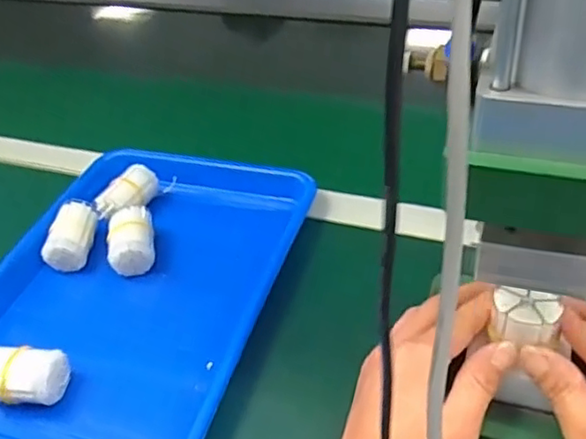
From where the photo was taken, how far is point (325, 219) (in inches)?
22.75

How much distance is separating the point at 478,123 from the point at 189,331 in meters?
0.328

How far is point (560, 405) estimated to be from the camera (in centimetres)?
33.6

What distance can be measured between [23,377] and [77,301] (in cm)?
11.5

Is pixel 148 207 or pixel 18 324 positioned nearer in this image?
pixel 18 324

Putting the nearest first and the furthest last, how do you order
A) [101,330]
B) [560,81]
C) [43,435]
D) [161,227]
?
[560,81] → [43,435] → [101,330] → [161,227]

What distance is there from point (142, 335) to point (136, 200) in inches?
5.63

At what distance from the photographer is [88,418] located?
46.4 centimetres

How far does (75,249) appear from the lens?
1.813ft

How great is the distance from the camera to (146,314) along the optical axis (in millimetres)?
535

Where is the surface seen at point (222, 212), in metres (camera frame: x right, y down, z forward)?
(-0.069, -0.007, 0.603)

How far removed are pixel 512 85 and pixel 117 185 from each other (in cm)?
42.9

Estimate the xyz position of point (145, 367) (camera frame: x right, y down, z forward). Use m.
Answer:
(-0.118, 0.118, 0.493)

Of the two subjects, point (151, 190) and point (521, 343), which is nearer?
point (521, 343)

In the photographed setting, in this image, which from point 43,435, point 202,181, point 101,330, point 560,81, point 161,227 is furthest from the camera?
point 202,181

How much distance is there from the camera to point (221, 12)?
1830 millimetres

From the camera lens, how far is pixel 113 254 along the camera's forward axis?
542mm

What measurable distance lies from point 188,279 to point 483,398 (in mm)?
288

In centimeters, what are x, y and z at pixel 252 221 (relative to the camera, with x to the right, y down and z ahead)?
(-3.8, 0.2, 58.0)

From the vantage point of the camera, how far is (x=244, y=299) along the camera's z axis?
0.502 meters

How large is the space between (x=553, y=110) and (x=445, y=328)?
10.9cm

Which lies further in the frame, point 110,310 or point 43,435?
point 110,310

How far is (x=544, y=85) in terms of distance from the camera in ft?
0.791
